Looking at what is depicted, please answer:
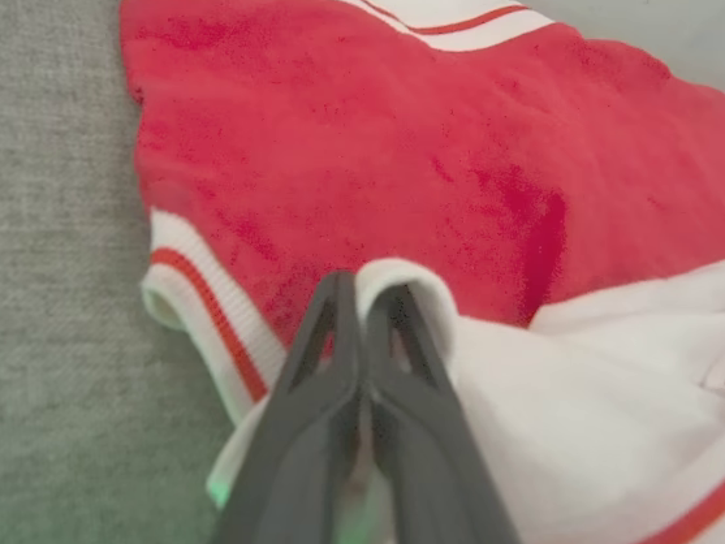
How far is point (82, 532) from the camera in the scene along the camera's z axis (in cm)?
10.7

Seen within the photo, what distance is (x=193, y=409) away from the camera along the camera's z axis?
0.407 feet

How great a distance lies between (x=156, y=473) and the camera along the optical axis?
0.380ft

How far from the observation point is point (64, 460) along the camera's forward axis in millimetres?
110

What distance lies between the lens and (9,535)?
0.102 meters

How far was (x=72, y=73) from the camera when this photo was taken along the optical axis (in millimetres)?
154

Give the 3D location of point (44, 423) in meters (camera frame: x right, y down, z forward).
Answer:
(-0.053, 0.025, 0.112)

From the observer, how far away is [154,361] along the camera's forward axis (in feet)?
0.411

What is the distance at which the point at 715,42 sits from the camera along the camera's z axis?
0.555 m

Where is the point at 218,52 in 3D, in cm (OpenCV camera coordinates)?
(-4.0, -6.1, 17.3)

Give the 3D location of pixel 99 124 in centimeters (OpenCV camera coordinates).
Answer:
(-6.2, -3.5, 14.8)

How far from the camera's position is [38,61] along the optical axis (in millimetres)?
151
